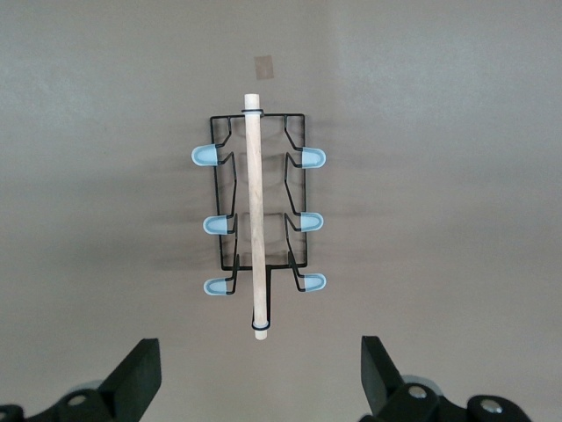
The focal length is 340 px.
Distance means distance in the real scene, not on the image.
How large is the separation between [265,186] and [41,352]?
18.19 inches

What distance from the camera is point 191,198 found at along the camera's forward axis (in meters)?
0.502

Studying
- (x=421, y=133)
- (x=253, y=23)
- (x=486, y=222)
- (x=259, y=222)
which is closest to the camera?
(x=259, y=222)

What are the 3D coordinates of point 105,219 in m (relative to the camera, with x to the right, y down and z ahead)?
(-0.265, 0.007, 0.504)

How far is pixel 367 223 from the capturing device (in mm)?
524

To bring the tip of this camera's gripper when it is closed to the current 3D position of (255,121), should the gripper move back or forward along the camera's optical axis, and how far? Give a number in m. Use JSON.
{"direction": "forward", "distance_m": 0.150}

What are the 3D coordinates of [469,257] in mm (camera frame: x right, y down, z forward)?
(300, 68, 546)

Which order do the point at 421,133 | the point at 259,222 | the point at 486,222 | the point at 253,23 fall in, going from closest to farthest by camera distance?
the point at 259,222 < the point at 253,23 < the point at 421,133 < the point at 486,222

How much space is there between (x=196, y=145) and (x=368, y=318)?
0.389 metres

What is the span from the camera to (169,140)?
1.573 ft

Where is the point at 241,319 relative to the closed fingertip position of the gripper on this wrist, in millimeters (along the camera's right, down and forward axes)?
(-58, 109, 393)

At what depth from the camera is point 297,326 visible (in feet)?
1.853

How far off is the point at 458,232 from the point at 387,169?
15.8cm

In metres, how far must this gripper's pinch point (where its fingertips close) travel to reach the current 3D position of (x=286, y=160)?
0.357

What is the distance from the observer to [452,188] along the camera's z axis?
1.694 feet

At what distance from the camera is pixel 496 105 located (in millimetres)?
487

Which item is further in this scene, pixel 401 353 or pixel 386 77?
pixel 401 353

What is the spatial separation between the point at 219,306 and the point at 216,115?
296 millimetres

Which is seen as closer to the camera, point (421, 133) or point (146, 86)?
point (146, 86)

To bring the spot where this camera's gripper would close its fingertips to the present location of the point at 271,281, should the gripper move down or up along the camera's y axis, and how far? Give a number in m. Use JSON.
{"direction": "down", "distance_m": 0.044}

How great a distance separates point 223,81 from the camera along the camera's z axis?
1.518 feet

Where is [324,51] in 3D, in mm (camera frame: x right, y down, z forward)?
(55, -221, 459)

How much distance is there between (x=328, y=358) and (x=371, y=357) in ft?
1.615

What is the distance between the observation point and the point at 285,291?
0.547 metres

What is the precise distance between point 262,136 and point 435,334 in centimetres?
44.0

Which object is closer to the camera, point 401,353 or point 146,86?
point 146,86

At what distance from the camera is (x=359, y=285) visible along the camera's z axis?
55.1 centimetres
